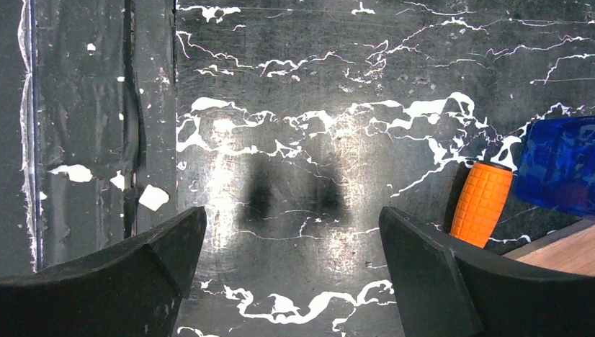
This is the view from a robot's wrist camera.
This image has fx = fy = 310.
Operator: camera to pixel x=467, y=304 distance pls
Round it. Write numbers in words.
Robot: seven centimetres
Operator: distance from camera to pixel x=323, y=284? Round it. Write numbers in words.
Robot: twenty-three centimetres
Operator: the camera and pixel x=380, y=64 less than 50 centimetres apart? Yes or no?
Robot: yes
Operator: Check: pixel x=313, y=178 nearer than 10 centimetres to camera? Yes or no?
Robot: no
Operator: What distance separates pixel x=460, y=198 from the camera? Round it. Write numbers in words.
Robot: twenty-two centimetres
